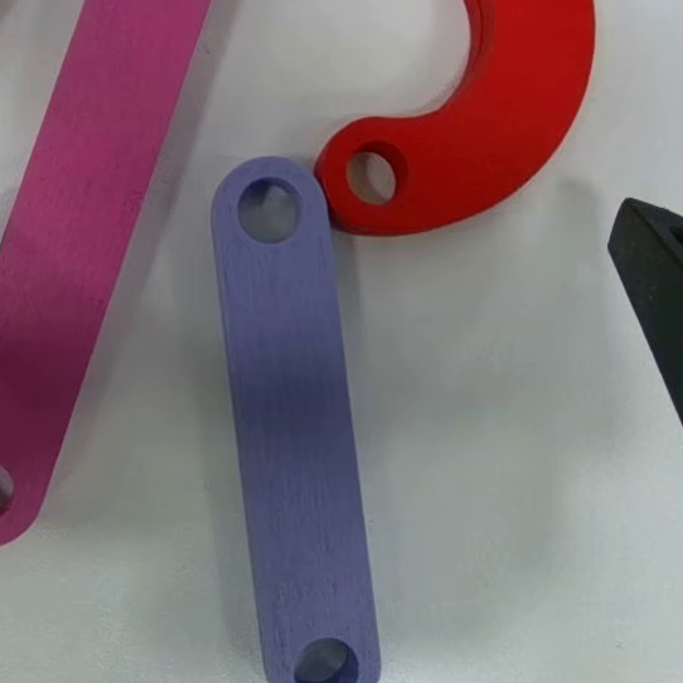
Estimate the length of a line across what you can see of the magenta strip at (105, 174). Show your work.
Actual span ≈ 1.8 cm
Opposite edges: (33, 150), (148, 189)
Span in pixels = √((148 - 33)² + (189 - 150)²) = 121 px
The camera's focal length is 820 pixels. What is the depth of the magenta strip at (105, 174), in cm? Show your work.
Depth = focal length × actual span / span in pixels = 820 × 1.8 / 121 = 12.2 cm
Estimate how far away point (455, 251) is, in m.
0.135
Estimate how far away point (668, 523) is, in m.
0.139
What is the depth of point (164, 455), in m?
0.128
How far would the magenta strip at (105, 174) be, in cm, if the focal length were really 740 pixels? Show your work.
Depth = focal length × actual span / span in pixels = 740 × 1.8 / 121 = 11.0 cm
